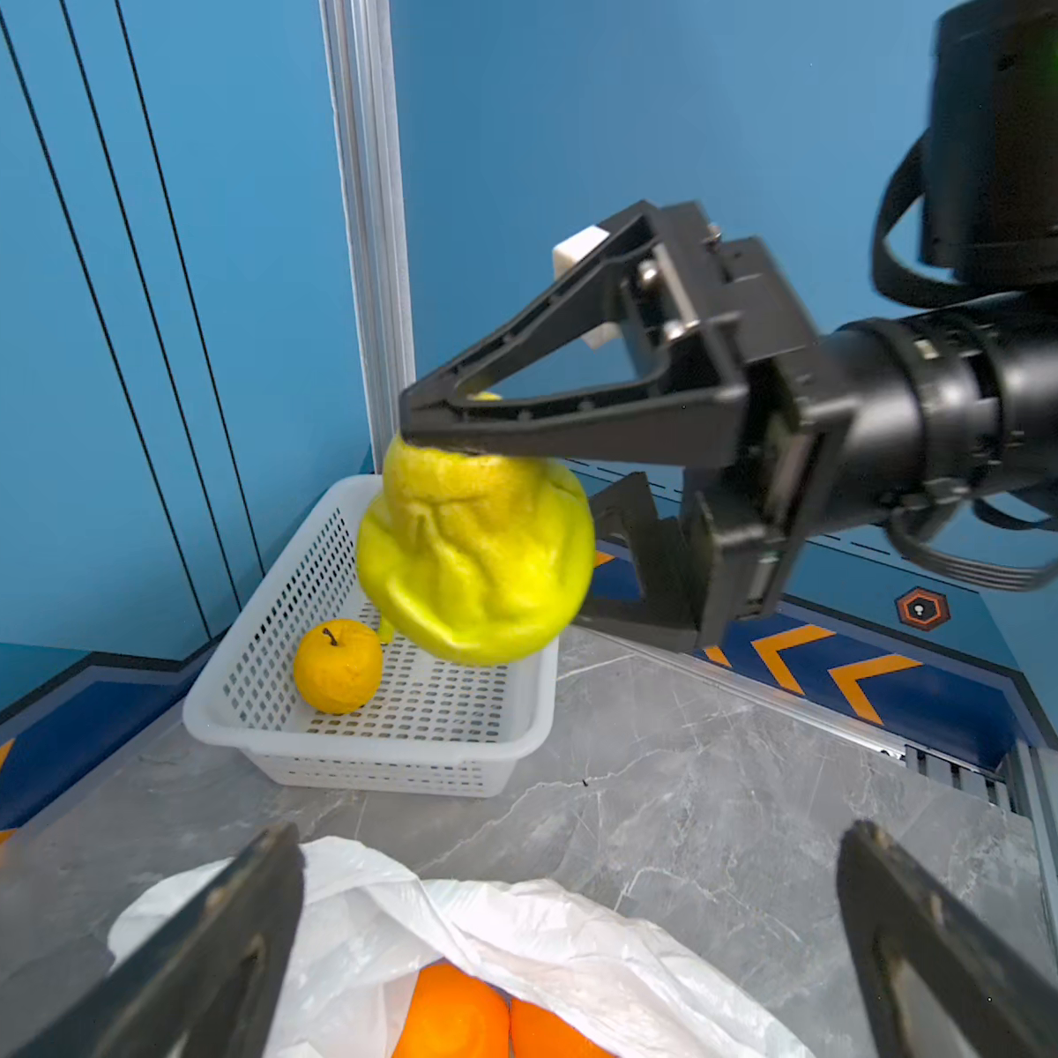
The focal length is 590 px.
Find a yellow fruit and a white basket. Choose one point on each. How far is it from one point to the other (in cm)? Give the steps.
Yellow fruit: pixel (338, 659), depth ≈ 51.2 cm
White basket: pixel (431, 711), depth ≈ 55.5 cm
Gap across the image ≈ 8.9 cm
Depth gap = 55.5 - 51.2 = 4.3 cm
Total distance = √(gap across the image² + depth gap²) = √(8.9² + 4.3²) = 9.9 cm
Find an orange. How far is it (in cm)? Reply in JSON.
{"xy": [455, 1019], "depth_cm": 32.0}
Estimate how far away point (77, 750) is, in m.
0.500
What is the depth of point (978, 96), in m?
0.144
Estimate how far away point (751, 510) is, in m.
0.164
